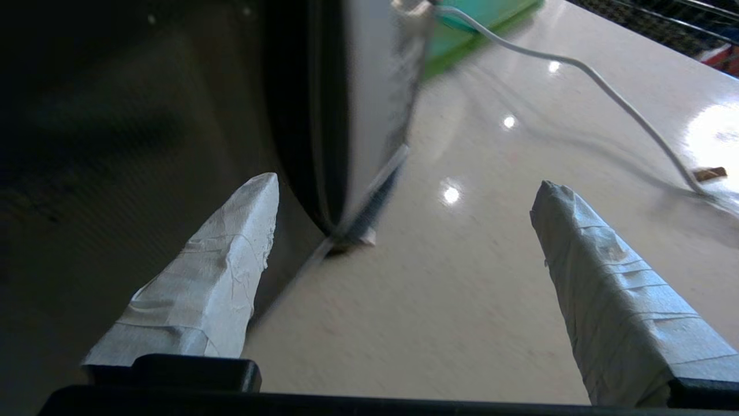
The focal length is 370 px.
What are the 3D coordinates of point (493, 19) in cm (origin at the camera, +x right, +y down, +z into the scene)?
(16.5, -25.6, 50.2)

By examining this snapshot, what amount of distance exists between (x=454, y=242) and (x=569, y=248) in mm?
243

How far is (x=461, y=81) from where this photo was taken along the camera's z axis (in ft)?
1.515

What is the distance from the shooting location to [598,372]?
83 millimetres

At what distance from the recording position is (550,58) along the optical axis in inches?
19.19

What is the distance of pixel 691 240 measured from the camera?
0.370 metres

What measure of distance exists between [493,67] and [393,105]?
28.8 cm

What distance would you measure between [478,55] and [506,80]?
0.055 metres

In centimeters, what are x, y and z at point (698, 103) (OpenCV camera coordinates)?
(42.5, -13.7, 47.9)

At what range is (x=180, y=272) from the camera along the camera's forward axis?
0.265ft

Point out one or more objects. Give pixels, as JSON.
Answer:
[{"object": "white cable", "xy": [583, 65]}]

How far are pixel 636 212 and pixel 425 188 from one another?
0.223m

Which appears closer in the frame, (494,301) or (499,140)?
(494,301)

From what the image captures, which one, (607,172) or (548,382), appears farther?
(607,172)

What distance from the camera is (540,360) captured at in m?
0.291

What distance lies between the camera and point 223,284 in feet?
0.267

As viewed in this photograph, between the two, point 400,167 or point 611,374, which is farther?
point 400,167

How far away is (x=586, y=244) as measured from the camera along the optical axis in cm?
9.3
